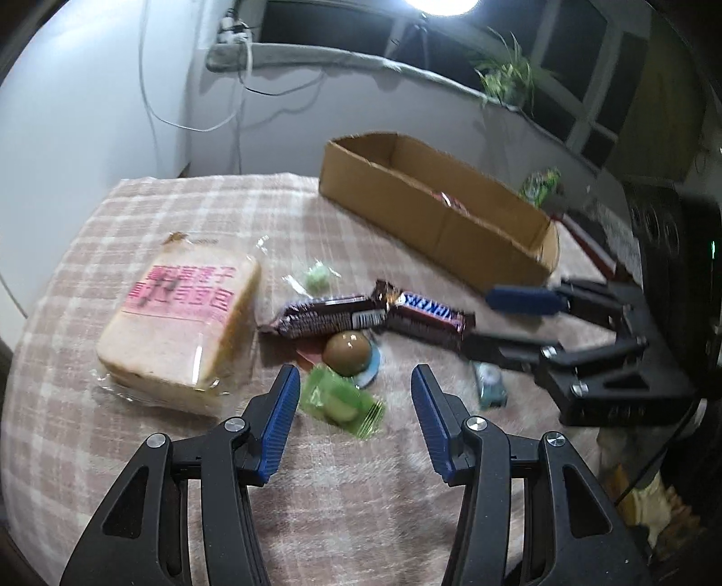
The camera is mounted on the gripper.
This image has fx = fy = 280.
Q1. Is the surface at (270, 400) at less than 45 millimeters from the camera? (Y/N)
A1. N.

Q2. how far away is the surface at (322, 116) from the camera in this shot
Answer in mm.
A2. ~594 millimeters.

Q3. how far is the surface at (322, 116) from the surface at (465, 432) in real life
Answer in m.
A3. ~0.737 meters.

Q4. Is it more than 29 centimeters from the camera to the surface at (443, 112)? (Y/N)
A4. Y.

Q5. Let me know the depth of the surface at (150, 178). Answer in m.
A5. ~0.261 meters.

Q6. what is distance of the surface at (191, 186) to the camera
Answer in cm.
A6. ~26.5 centimeters.

